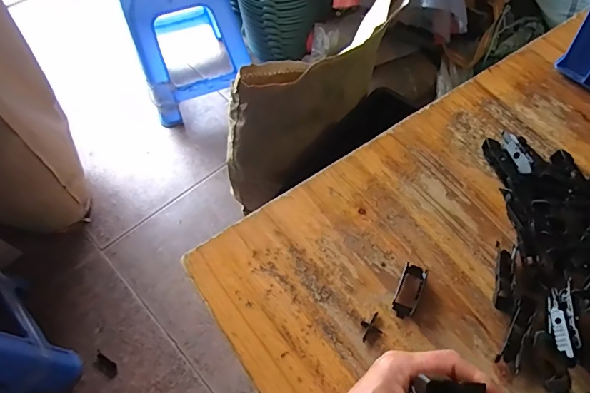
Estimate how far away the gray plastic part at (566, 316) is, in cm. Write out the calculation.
Edges: (564, 287), (575, 363)
Actual size ≈ 6.6 cm
Apparent size = √((575 - 564)² + (363 - 287)²) = 77 px
Focal length ≈ 420 px
Depth = focal length × actual size / apparent size = 420 × 6.6 / 77 = 36.0 cm
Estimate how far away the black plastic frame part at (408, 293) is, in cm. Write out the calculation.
Edges: (418, 266), (399, 317)
Actual size ≈ 5.1 cm
Apparent size = √((418 - 399)² + (317 - 266)²) = 54 px
Depth = focal length × actual size / apparent size = 420 × 5.1 / 54 = 39.7 cm
